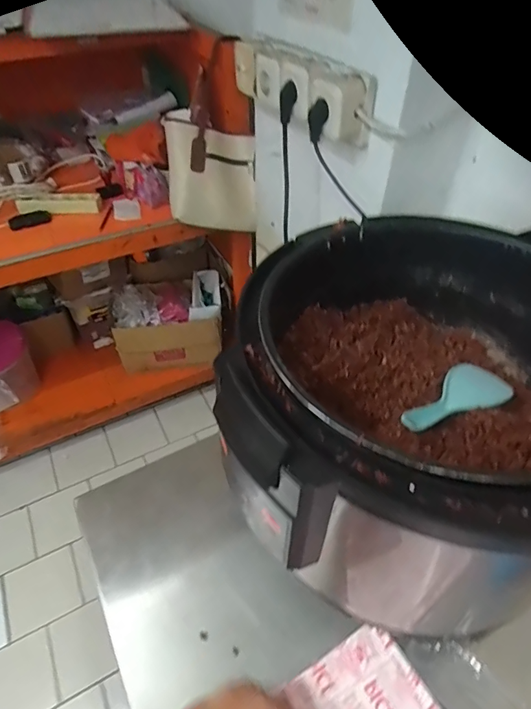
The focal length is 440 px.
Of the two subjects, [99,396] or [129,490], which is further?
[99,396]

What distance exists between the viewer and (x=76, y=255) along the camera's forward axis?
3.471ft

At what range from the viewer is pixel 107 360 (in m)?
1.618

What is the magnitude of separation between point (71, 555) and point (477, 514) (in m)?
1.299

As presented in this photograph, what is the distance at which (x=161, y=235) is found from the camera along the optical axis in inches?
42.04

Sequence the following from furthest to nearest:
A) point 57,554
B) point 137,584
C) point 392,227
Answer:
point 57,554 > point 137,584 > point 392,227

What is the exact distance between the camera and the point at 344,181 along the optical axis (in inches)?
26.45

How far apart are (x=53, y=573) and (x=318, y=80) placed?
137.4 centimetres

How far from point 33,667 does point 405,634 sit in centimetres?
107.9

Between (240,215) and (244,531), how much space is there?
732 millimetres

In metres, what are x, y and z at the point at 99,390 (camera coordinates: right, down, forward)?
(-0.571, 0.124, 1.509)

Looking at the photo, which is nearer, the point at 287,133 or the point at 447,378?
the point at 447,378

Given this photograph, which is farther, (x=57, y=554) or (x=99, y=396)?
(x=99, y=396)

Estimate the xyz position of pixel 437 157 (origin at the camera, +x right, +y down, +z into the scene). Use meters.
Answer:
(0.244, -0.279, 0.623)

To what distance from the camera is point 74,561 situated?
1.281 metres

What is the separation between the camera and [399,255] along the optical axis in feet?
1.771

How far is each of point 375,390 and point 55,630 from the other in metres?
1.157

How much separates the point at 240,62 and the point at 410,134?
0.967 ft

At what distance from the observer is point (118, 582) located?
586mm

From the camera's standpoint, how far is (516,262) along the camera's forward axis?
1.636 feet

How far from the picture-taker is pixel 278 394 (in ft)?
1.254

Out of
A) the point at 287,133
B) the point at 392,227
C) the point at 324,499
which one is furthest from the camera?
the point at 287,133

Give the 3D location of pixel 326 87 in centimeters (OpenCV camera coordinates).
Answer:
(7.9, -34.4, 56.6)
